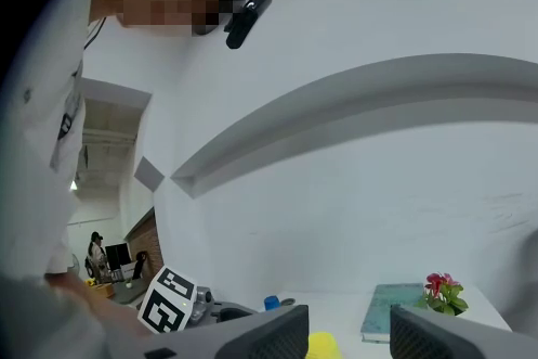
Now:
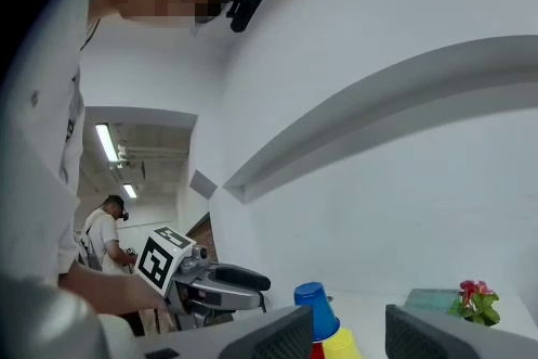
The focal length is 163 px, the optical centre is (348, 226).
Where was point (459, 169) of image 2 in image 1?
[422, 172]
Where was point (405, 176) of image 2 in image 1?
[371, 174]
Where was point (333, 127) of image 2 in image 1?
[300, 119]
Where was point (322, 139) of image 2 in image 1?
[286, 130]
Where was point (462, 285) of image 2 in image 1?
[429, 278]
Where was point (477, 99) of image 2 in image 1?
[445, 108]
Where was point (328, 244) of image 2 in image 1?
[288, 243]
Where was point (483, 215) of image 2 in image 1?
[442, 214]
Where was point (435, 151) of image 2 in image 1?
[401, 153]
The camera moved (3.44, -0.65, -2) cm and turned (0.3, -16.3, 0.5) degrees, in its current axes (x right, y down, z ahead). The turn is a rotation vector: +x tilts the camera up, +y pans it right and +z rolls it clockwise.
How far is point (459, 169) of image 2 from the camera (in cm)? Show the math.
Match in image 1: (422, 172)
Lens distortion: too large to triangulate
Depth by eye ≈ 42.8 cm
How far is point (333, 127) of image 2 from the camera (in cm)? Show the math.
Match in image 1: (300, 119)
Lens distortion: too large to triangulate
Depth by eye ≈ 63.0 cm
